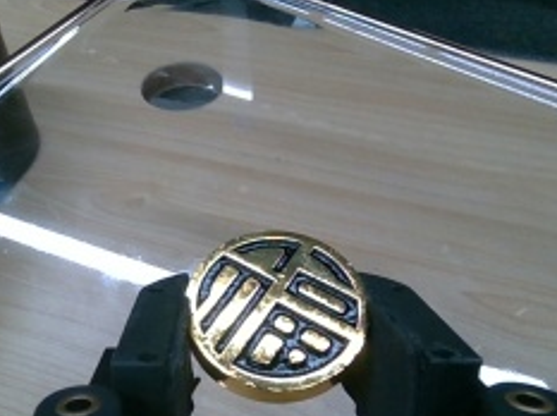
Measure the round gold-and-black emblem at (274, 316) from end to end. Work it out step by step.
Physical size ≈ 3.0 cm
Edges: (192, 316), (364, 316)
Size in pixels = 364 - 192 = 172 px
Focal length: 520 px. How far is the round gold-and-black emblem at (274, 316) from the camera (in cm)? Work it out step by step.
Distance from the camera = focal length · physical size / size in pixels = 520 · 3.0 / 172 = 9.1 cm
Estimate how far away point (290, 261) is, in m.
0.097
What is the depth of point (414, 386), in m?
0.072
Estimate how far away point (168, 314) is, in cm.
8.7
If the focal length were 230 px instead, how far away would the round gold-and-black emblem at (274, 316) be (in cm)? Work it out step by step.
Distance from the camera = focal length · physical size / size in pixels = 230 · 3.0 / 172 = 4.0 cm
